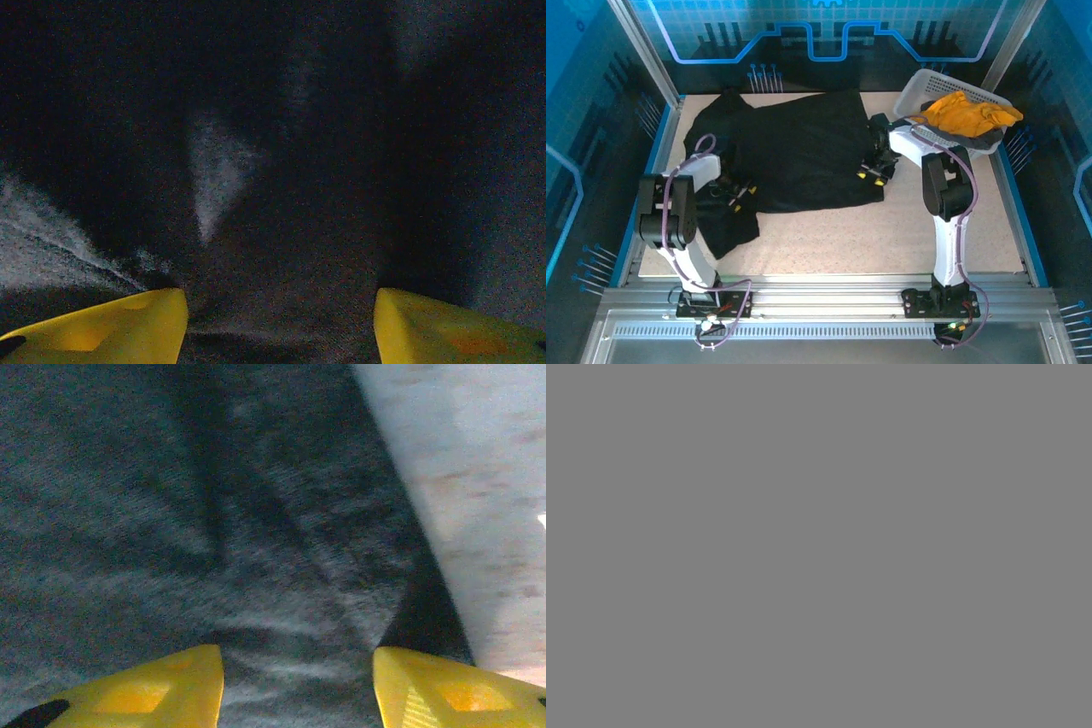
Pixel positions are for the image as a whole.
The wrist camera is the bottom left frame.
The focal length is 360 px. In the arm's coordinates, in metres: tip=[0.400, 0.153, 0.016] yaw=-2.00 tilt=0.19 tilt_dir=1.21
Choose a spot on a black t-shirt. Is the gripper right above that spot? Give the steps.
Black t-shirt: pixel (138, 489)
Spot straight below the gripper: (301, 660)
Gap right in the image ≈ -0.036 m
Gap up in the image ≈ 0.046 m
Image right, in the arm's axes = (cos(yaw), sin(yaw)) = (cos(-2.00), sin(-2.00)) = (-0.416, -0.909)
Image up, in the arm's axes = (-sin(yaw), cos(yaw)) = (0.909, -0.416)
Move = gap right × image right + gap up × image up = -0.036 × (-0.416, -0.909) + 0.046 × (0.909, -0.416) = (0.057, 0.014) m
Goal = tip + move = (0.400, 0.153) + (0.057, 0.014) = (0.457, 0.167) m
Length of the move = √(0.057² + 0.014²) = 0.059 m
Lined up (within 0.02 m)? 0.059 ≥ 0.02, so no
